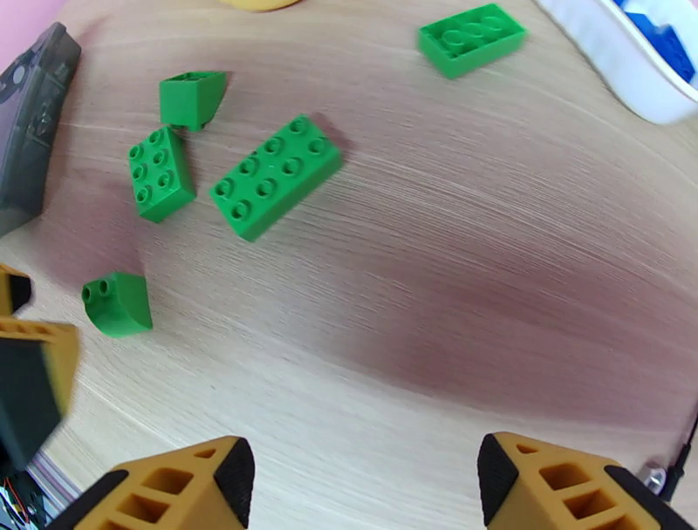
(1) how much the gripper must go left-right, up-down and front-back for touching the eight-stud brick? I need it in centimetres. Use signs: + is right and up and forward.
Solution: (-4, +5, +11)
